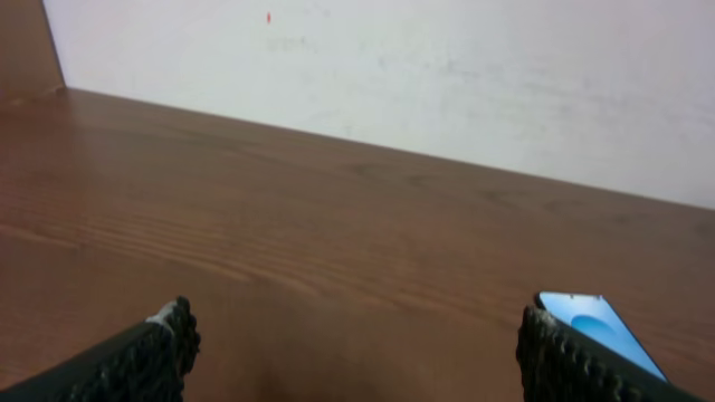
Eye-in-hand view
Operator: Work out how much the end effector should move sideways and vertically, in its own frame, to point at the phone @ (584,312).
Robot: right by 21.1 cm / down by 17.0 cm
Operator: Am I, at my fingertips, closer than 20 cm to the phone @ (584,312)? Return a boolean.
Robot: false
